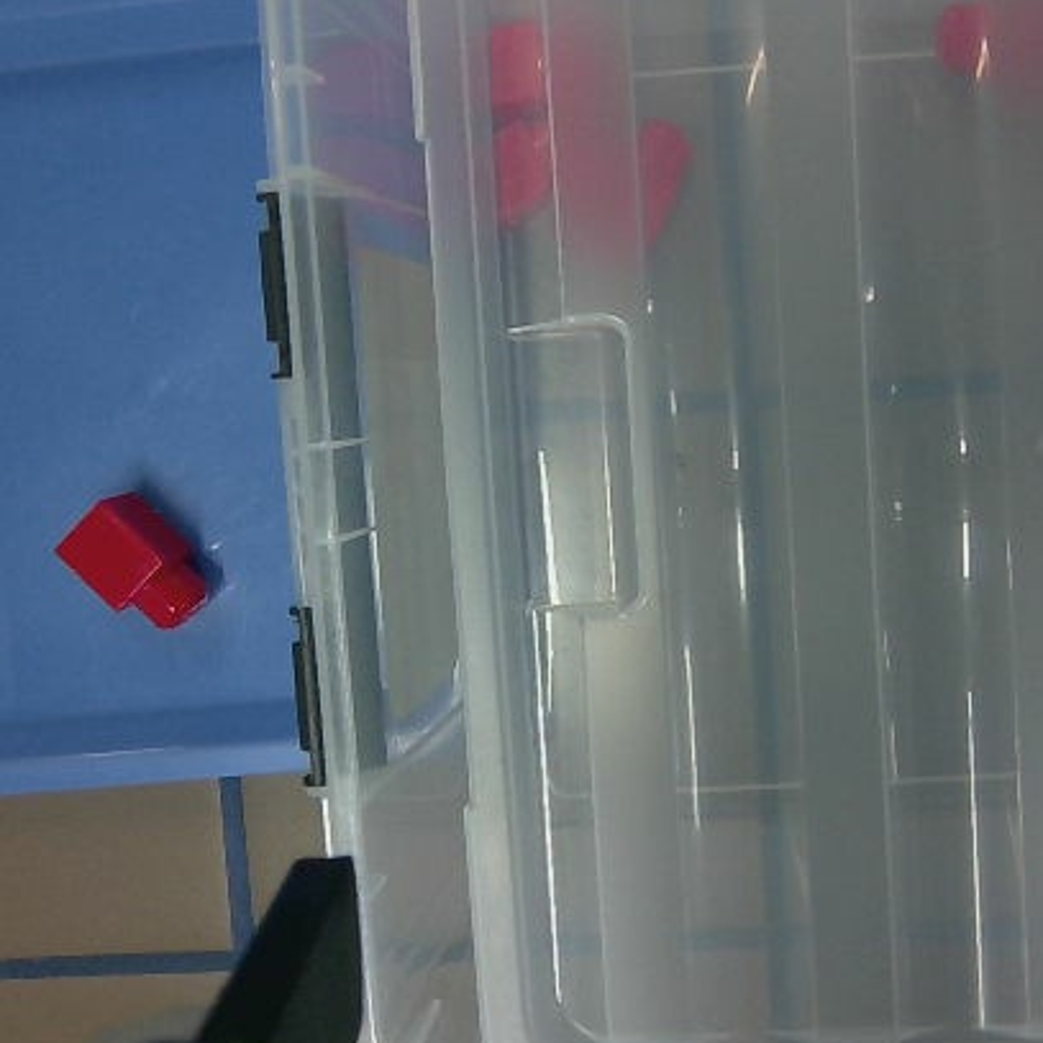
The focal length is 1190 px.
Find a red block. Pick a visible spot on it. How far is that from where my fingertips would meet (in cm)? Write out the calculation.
Where the fingertips would meet: pixel (714, 877), depth ≈ 16.0 cm
Red block: pixel (134, 559), depth ≈ 48.5 cm
Forward = object depth - fingertip depth = 48.5 - 16.0 = 32.5 cm
Right of the fingertips ≈ -21.1 cm
Down from the fingertips ≈ -1.3 cm
Distance = √(forward² + right² + down²) = √(32.5² + (-21.1)² + (-1.3)²) = 38.8 cm
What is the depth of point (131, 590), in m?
0.487
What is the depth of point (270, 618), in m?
0.517
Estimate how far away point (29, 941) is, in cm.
53.6
